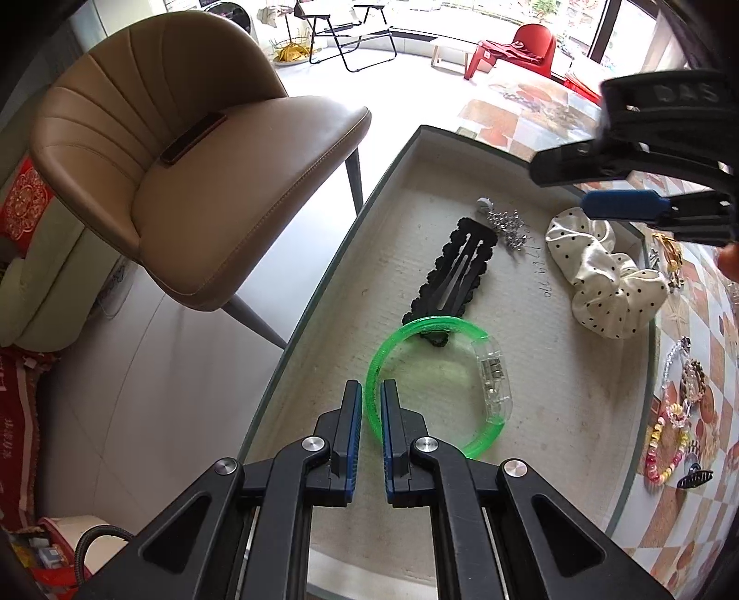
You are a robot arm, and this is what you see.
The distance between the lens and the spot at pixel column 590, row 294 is 14.0 centimetres.
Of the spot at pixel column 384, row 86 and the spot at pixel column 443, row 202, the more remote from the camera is the spot at pixel column 384, row 86.
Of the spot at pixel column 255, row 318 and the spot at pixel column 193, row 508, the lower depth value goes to the spot at pixel column 193, row 508.
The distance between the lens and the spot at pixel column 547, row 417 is 13.9 centimetres.
